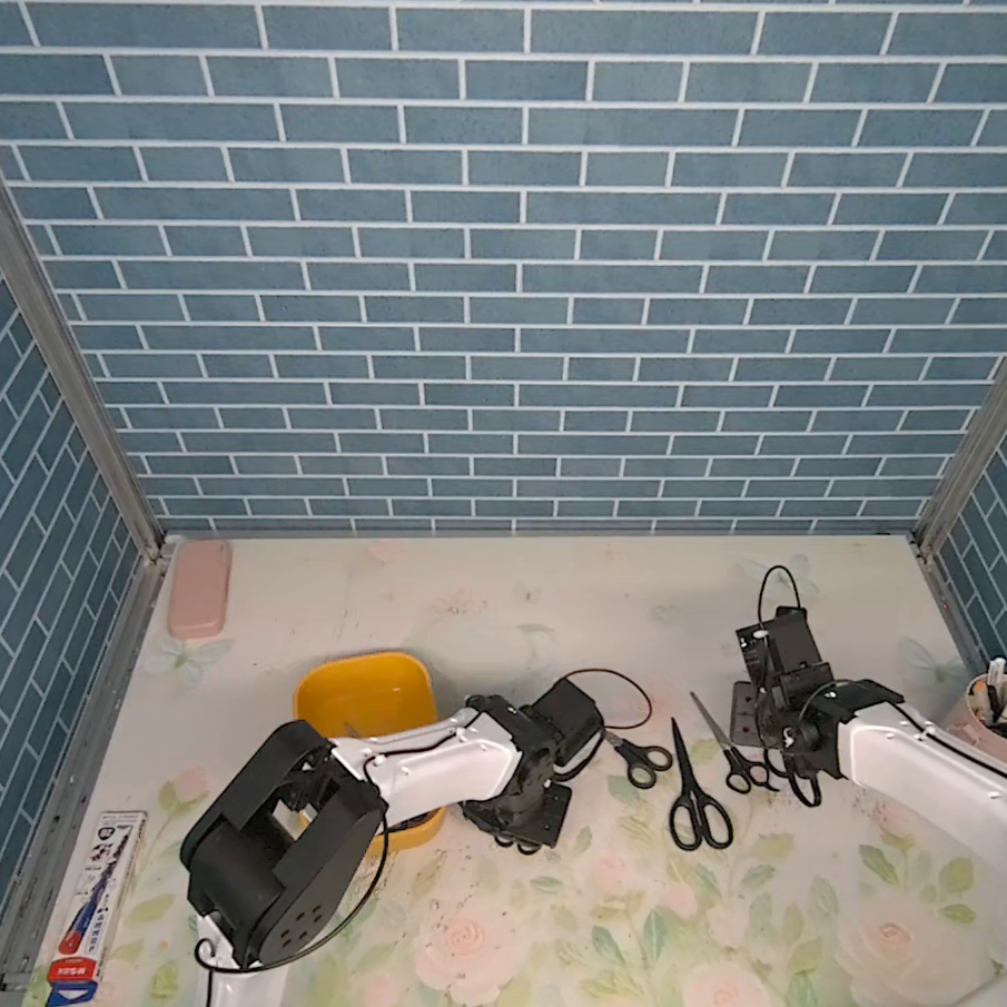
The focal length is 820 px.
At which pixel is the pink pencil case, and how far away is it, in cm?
(198, 591), 113.6 cm
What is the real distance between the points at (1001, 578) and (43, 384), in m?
1.267
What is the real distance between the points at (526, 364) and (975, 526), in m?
0.684
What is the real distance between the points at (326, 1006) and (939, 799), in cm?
60.5
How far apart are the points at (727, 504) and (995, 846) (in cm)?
79.0
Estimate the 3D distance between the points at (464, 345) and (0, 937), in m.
0.864
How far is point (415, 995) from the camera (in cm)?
82.7
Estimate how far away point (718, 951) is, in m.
0.855
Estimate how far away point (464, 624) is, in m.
1.135
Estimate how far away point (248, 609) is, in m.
1.146
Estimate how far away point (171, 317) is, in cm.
99.3
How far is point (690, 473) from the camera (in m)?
1.185
